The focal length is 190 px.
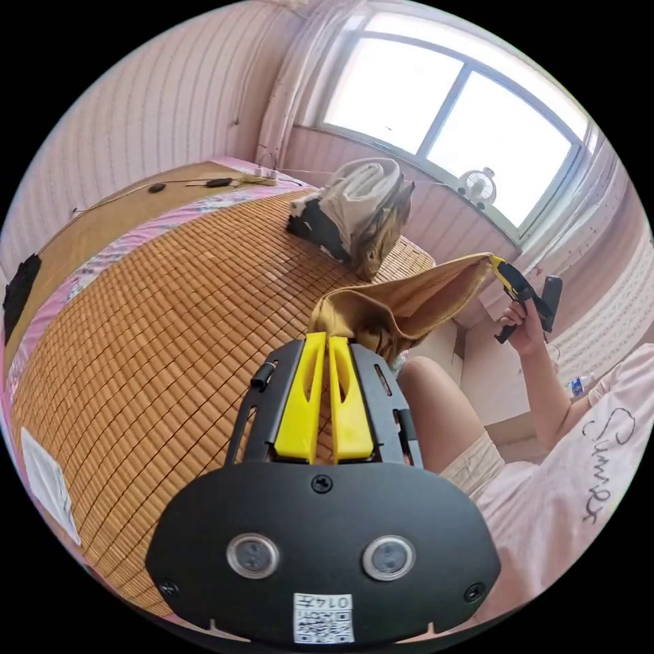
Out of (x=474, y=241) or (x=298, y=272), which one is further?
(x=474, y=241)

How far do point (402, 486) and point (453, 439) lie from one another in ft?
1.27

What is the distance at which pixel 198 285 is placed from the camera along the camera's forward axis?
16.14 inches

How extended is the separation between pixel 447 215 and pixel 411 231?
39.0 cm

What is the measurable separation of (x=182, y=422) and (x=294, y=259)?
0.51 meters

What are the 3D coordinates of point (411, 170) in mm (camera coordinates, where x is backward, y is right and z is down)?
(-1200, 709, -1416)

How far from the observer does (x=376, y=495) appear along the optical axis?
4.2 centimetres

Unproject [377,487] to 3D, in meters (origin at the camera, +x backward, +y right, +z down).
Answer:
(-0.044, 0.014, 0.045)

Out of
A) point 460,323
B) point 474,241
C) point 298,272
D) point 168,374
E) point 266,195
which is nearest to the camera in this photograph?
point 168,374

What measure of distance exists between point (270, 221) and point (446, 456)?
35.81 inches

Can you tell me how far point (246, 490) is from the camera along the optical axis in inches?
1.63

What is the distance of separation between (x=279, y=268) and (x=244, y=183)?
85.1cm

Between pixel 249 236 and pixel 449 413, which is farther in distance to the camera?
pixel 249 236

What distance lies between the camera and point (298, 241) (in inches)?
24.63

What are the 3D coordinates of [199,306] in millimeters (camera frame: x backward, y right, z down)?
(-382, -302, -64)

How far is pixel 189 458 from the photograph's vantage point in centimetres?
22.3

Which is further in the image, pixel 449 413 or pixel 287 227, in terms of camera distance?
pixel 287 227

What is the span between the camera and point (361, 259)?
0.57m

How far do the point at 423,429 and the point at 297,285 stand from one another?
0.48 m

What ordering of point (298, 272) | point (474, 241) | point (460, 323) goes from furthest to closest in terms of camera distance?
point (460, 323) > point (474, 241) > point (298, 272)

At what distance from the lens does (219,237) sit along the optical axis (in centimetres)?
53.0

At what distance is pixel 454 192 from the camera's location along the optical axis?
112.5 centimetres

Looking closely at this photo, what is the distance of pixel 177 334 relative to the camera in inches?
13.02
